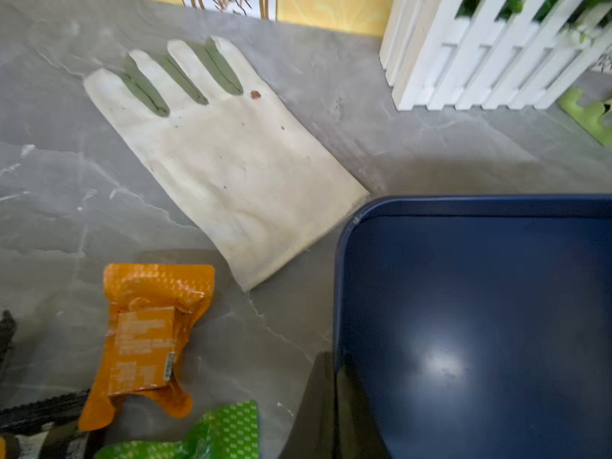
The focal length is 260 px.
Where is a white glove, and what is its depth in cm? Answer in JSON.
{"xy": [250, 176], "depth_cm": 21.7}
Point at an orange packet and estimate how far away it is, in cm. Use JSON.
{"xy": [158, 297], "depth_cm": 16.9}
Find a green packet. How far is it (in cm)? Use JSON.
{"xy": [222, 437], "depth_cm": 14.9}
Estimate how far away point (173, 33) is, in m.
0.29
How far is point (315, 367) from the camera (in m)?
0.09
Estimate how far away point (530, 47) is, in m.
0.24
